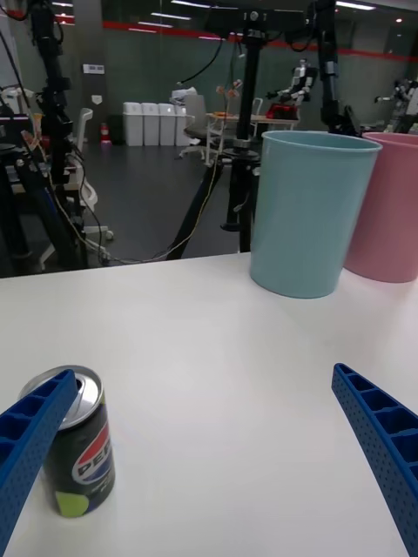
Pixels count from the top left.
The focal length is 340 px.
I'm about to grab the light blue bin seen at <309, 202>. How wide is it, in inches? 5.6 in
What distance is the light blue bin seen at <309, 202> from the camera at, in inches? 17.6 in
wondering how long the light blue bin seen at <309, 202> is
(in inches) 10.5 in
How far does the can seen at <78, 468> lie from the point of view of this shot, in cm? 21.9 cm
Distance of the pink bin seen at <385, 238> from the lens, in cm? 55.2 cm
